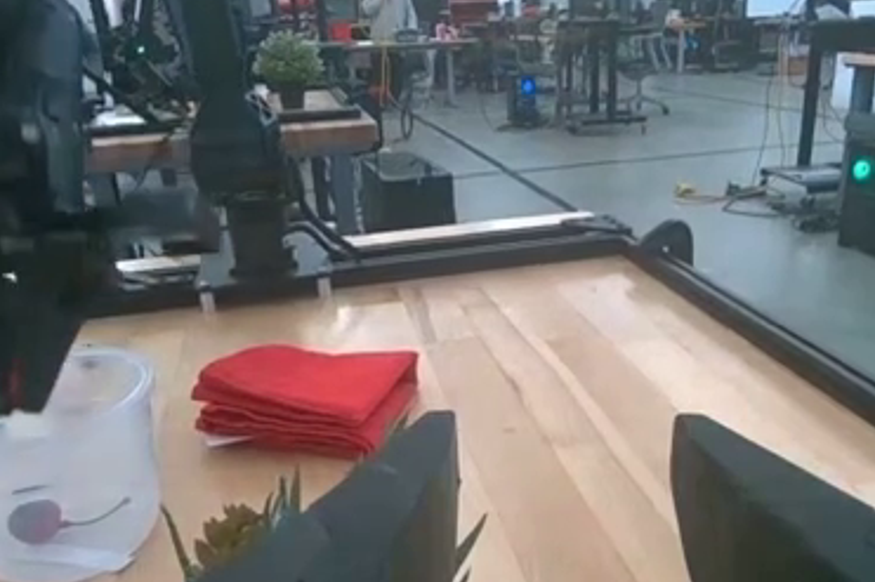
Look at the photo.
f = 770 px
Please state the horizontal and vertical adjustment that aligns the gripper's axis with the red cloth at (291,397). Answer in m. Move the gripper 0.14 m left and 0.15 m down.
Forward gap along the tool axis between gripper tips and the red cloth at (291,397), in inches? 13 in along the approach axis.
